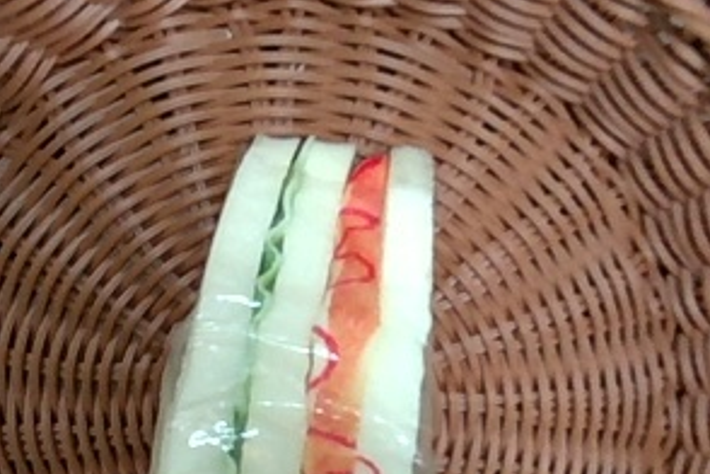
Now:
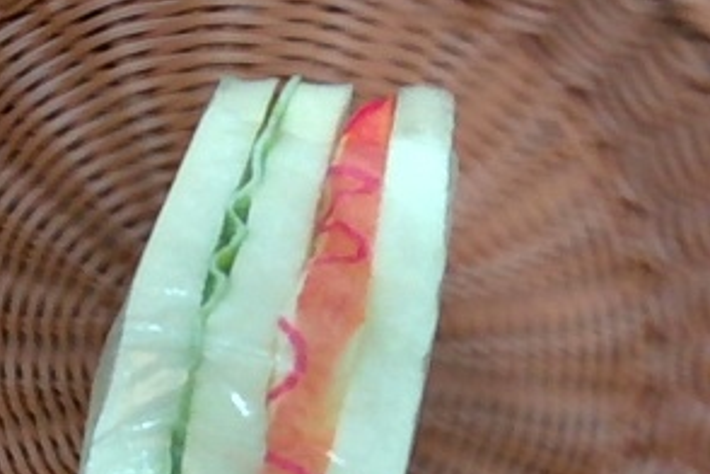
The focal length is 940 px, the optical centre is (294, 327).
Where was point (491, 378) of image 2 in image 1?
[521, 429]
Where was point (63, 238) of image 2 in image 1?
[109, 285]
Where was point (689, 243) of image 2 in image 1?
out of view
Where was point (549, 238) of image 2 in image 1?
[580, 295]
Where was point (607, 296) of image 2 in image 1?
[633, 352]
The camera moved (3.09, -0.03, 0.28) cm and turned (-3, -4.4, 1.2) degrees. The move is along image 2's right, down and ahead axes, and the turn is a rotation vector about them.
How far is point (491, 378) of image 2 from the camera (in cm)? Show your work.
Match in image 1: (521, 429)
Lens distortion: small
Without the rotation = (521, 429) rotated by (3, 4.4, -1.2) degrees = (599, 375)
Parallax in x = 599 - 491 = 108 px
Pixels from centre = 599 - 294 = 305 px
Depth = (focal length * move right - pixels from centre * move ahead) / parallax = (940 * 3.09 - 305 * 0.28) / 108 = (2904.6 - 85.4) / 108 = 2819.2 / 108 = 26.1 cm
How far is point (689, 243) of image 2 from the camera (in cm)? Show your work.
Match in image 1: out of view, so can't triangulate
Depth by eye: about 23.4 cm
